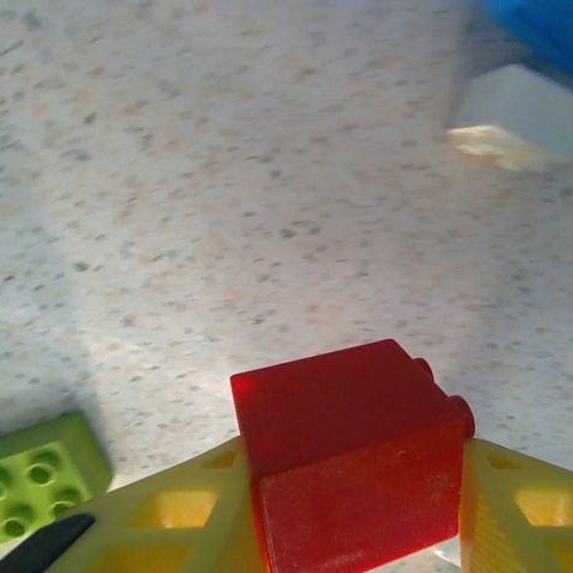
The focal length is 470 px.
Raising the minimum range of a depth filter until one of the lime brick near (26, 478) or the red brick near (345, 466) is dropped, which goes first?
the red brick

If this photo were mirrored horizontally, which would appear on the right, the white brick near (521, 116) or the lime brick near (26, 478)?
the lime brick

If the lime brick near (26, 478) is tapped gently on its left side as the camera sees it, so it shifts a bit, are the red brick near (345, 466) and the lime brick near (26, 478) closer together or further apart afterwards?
closer together

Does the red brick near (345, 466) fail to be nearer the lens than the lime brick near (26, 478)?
no

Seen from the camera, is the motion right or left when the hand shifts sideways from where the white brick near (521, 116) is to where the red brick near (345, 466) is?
left

